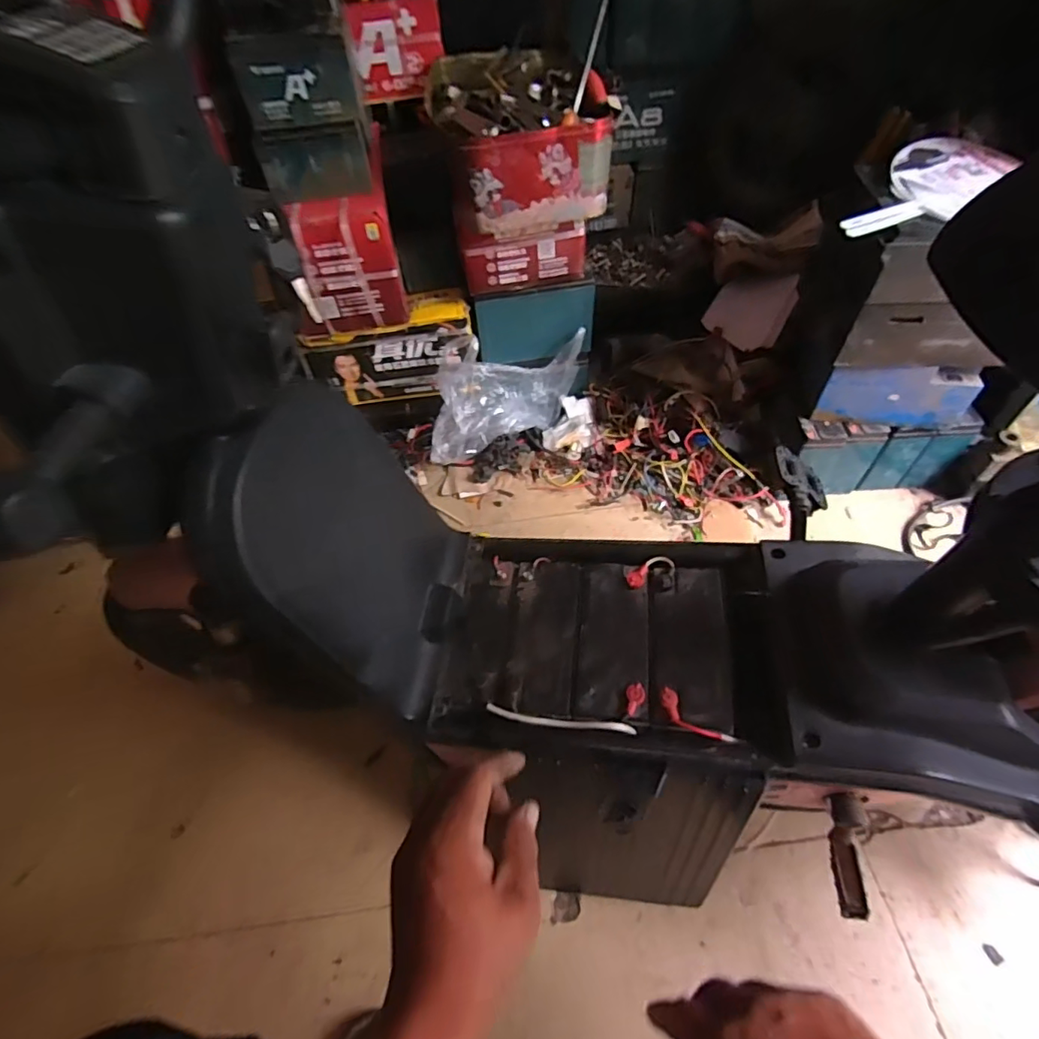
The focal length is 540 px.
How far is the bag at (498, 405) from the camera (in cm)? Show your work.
Endpoints: (432, 462), (585, 330)
Physical size ≈ 40.4 cm
Apparent size = √((585 − 432)² + (462 − 330)²) = 202 px
Depth = focal length × physical size / apparent size = 540 × 40.4 / 202 = 108.0 cm
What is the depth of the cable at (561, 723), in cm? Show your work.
Endpoints: (487, 710), (637, 732)
Physical size ≈ 15.0 cm
Apparent size = √((637 − 487)² + (732 − 710)²) = 152 px
Depth = focal length × physical size / apparent size = 540 × 15.0 / 152 = 53.3 cm
